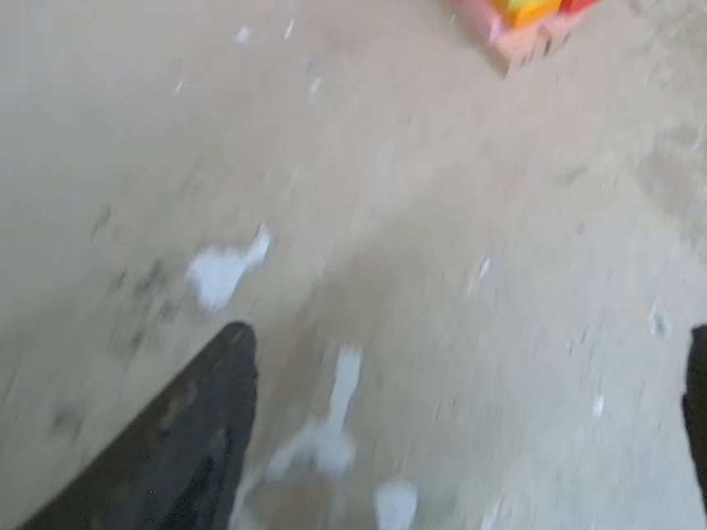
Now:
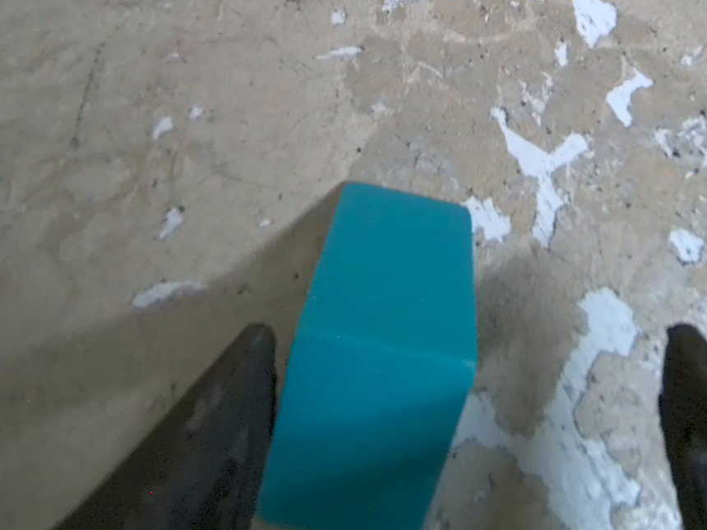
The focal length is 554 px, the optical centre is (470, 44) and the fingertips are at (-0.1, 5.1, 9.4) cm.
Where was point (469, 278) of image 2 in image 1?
out of view
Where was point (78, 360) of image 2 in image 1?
out of view
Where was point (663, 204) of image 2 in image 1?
out of view
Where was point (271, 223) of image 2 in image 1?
out of view
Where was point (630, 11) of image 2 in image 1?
[429, 490]
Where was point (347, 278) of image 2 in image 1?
out of view
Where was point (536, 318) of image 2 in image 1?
out of view
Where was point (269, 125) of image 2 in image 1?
out of view
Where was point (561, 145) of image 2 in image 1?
out of view
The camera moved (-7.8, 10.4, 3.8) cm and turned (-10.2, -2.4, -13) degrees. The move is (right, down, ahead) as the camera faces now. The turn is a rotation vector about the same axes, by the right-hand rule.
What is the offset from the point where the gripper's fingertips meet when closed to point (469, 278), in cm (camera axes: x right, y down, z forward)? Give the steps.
Same point in image 1: out of view, so can't triangulate
Depth by eye ≈ 9.9 cm
Right of the camera ≈ 0.0 cm
Down from the camera ≈ 3.9 cm
From the fingertips = (right, down, depth) - fingertips = (0.0, 3.9, 9.9) - (-0.1, 5.1, 9.4) = (0.1, -1.2, 0.5) cm
Between the fingers? maybe
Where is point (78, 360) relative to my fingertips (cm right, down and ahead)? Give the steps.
Same point in image 1: out of view, so can't triangulate
Depth by eye ≈ 10.3 cm
Right of the camera ≈ -7.3 cm
Down from the camera ≈ 5.5 cm
From the fingertips = (right, down, depth) - fingertips = (-7.3, 5.5, 10.3) - (-0.1, 5.1, 9.4) = (-7.2, 0.4, 0.9) cm
Between the fingers? no
